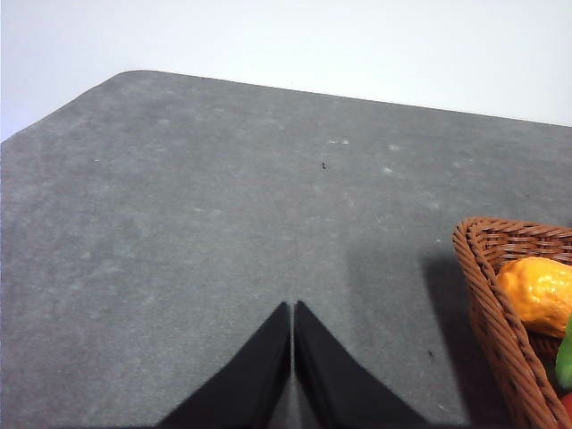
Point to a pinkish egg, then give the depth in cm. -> No pinkish egg visible
If I'm looking through this camera, how far away is the surface at (433, 302), in cm? Leave out the unit. -> 31.1
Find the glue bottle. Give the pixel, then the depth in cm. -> Not in the image
In three-dimensional space, how far apart are the surface at (192, 64) and the surface at (17, 199), in cm? Leave out the unit. -> 43.1
So how far away from us is the basket in this picture, in cm? Leave out the unit. -> 22.2
